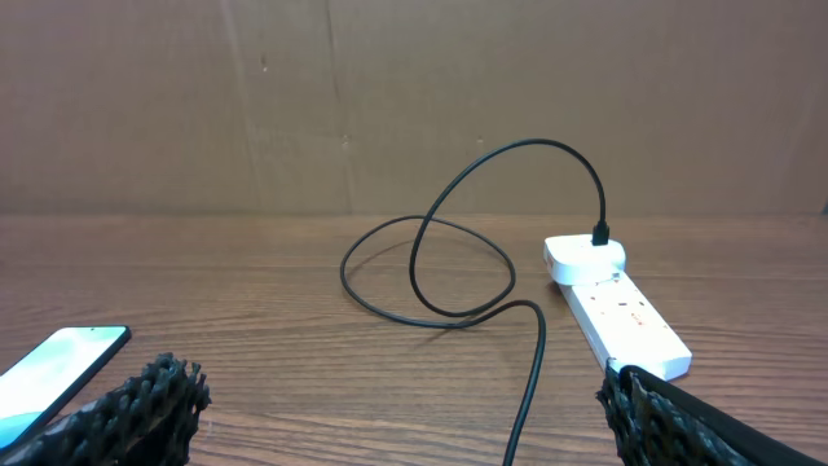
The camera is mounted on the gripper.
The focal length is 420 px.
**I need to line up with the phone at column 47, row 377. How far sideways?**
30.7 cm to the left, roughly.

**Would the phone at column 47, row 377 remain out ahead of the end effector after it moves 8 cm forward?**
Yes.

